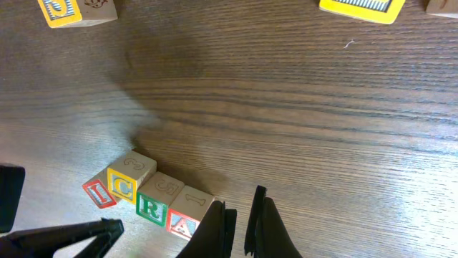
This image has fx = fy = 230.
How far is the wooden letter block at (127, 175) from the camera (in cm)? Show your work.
Real span ≈ 4.0 cm
Endpoints: (115, 195), (140, 155)
Apparent span = sqrt((140 - 115)^2 + (195 - 155)^2) = 47 px
Distance from the camera = focal length * real span / apparent span = 230 * 4.0 / 47 = 19.6 cm
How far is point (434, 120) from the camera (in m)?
0.130
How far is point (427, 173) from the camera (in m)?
0.142
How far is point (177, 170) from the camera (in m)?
0.212
